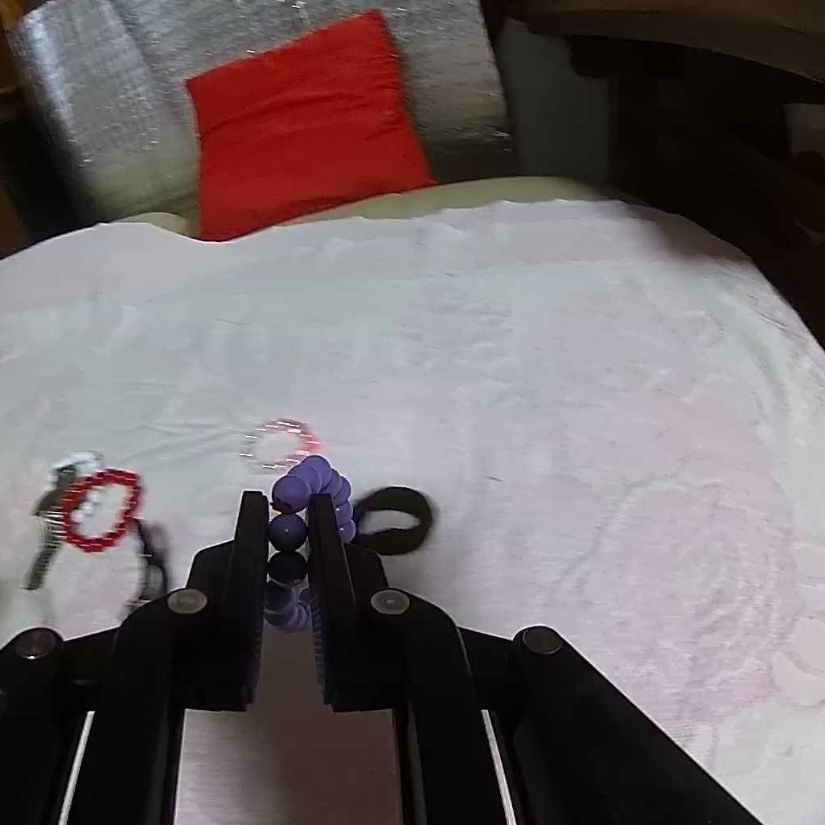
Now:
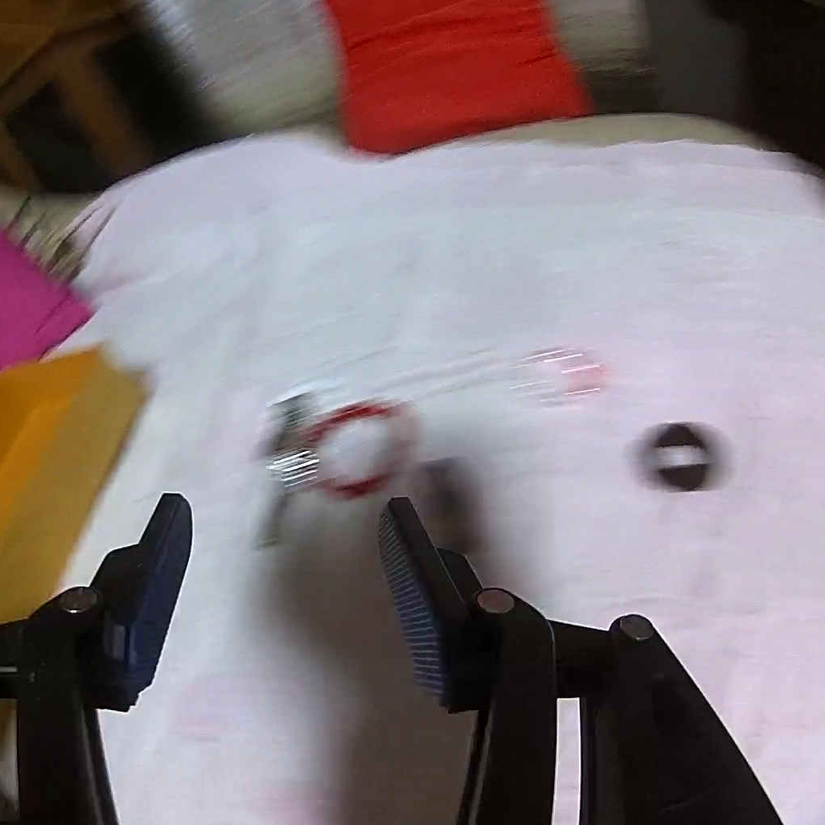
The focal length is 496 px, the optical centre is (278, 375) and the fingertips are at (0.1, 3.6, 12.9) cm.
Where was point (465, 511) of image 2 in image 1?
[163, 567]
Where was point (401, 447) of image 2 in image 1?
[125, 512]
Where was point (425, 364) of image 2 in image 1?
[169, 437]
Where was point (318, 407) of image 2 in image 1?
[76, 475]
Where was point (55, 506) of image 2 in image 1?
out of view
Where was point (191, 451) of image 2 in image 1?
out of view
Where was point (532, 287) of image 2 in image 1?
[285, 363]
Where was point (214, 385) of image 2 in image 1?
[23, 452]
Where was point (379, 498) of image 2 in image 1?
[105, 554]
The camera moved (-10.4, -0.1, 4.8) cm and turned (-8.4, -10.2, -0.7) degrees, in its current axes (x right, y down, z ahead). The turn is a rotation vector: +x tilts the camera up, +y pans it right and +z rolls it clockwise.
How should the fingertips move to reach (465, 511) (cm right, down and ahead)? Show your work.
Match in image 1: (163, 567)
Lens distortion: too large to triangulate
Estimated depth ≈ 22.2 cm
Right of the camera ≈ 9.1 cm
Down from the camera ≈ 6.6 cm
Offset = (right, down, depth) - fingertips = (9.1, 6.6, 22.2) - (0.1, 3.6, 12.9) = (9.0, 3.0, 9.3) cm
Between the fingers? no
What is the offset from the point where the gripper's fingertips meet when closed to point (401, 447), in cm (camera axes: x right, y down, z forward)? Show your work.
Match in image 1: (125, 512)
Lens distortion: small
With the camera's turn undone = (125, 512) rotated by (8.4, 10.2, 0.7) degrees = (219, 431)
Disparity in x = 219 - 401 = -182 px
Pixels from centre = 219 - 278 = -59 px
Depth = (focal length * move right - pixels from centre * move ahead) / disparity = (496 * (-10.4) - (-59) * 4.8) / (-182) = (-5158.4 - (-283.2)) / (-182) = -4875.2 / (-182) = 26.8 cm
Right of the camera ≈ 6.8 cm
Down from the camera ≈ 4.0 cm
Offset = (right, down, depth) - fingertips = (6.8, 4.0, 26.8) - (0.1, 3.6, 12.9) = (6.7, 0.4, 13.9) cm
Between the fingers? no
